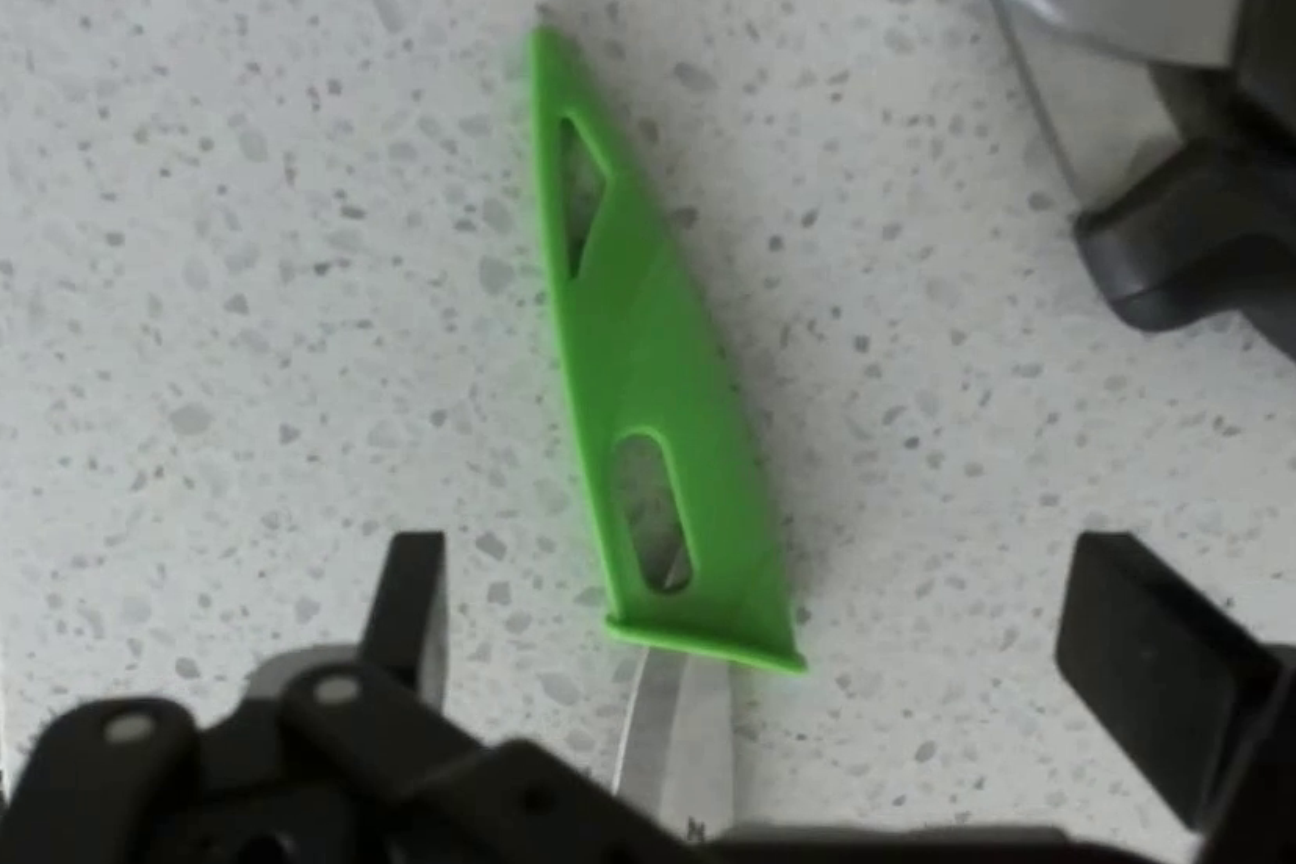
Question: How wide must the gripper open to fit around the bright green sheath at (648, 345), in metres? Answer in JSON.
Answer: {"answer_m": 0.025}

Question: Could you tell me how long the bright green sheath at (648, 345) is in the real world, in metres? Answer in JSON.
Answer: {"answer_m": 0.084}

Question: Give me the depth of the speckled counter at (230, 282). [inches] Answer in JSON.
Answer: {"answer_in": 6.6}

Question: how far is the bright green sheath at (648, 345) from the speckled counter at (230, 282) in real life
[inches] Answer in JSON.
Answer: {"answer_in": 2.4}

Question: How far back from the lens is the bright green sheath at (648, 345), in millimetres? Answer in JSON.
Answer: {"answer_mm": 168}

